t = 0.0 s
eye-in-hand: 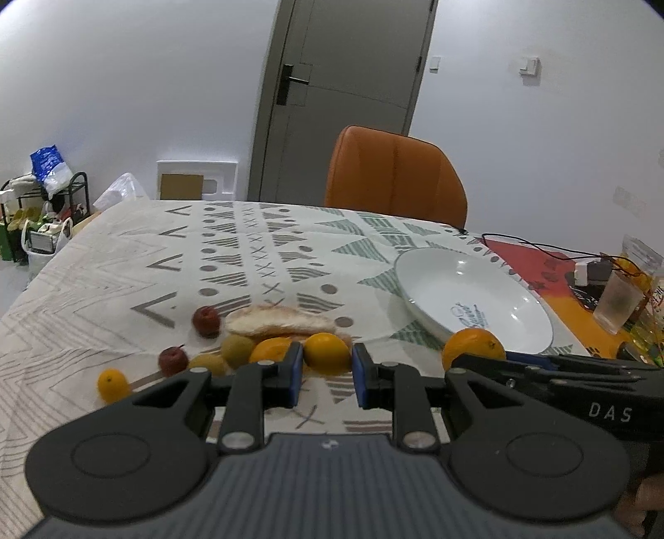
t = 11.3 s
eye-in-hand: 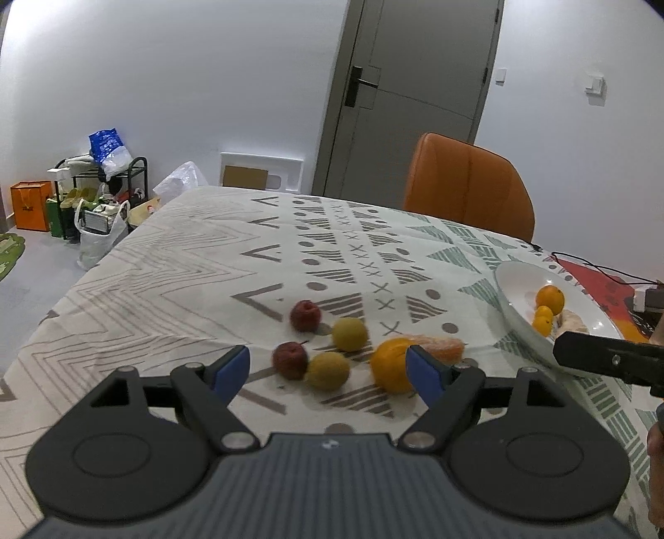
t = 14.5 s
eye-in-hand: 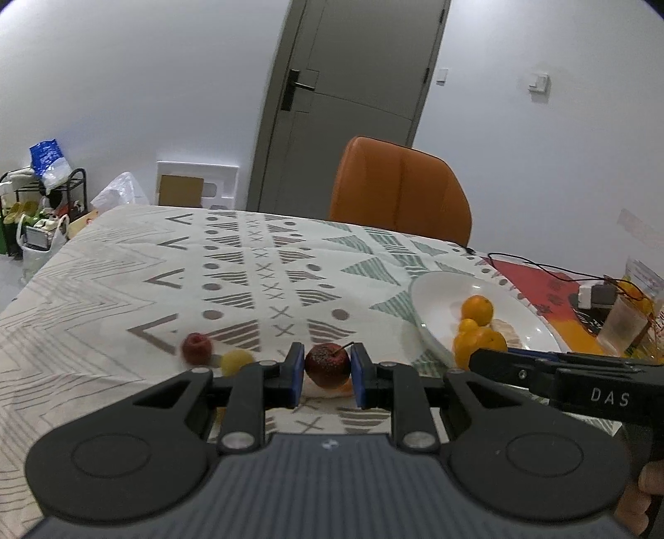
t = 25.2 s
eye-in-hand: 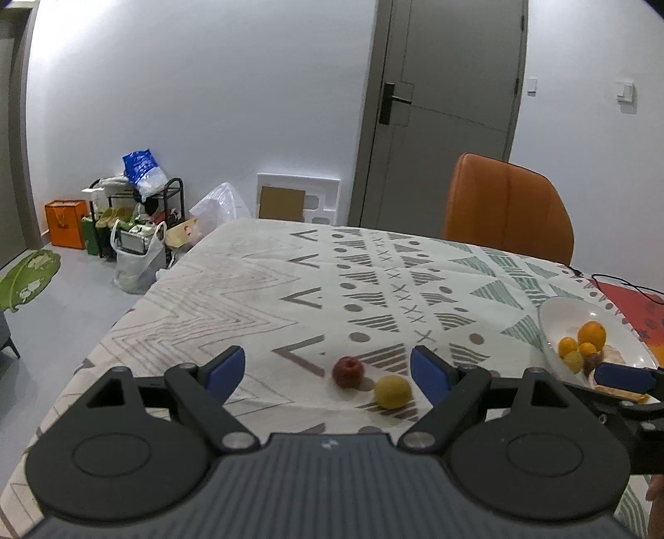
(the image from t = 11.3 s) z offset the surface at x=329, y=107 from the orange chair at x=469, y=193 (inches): 25.6
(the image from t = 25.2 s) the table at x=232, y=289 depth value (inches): 12.5
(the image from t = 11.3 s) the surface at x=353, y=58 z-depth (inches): 51.6
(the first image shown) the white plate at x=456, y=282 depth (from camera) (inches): 15.2
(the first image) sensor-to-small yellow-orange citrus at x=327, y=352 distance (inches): 5.6
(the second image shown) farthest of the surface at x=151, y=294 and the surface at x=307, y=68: surface at x=307, y=68
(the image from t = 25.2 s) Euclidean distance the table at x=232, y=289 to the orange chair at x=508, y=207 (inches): 30.1
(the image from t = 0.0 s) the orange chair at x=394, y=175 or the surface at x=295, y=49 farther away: surface at x=295, y=49
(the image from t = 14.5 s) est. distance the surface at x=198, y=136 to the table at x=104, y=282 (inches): 56.3
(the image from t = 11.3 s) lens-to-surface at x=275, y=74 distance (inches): 52.3
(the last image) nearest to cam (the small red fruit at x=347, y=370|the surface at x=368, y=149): small red fruit at x=347, y=370
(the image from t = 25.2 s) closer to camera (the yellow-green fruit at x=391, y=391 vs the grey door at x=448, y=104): yellow-green fruit
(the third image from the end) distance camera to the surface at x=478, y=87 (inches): 55.1
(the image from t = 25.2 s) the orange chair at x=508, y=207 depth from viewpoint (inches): 29.2
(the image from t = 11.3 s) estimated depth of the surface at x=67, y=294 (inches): 8.0
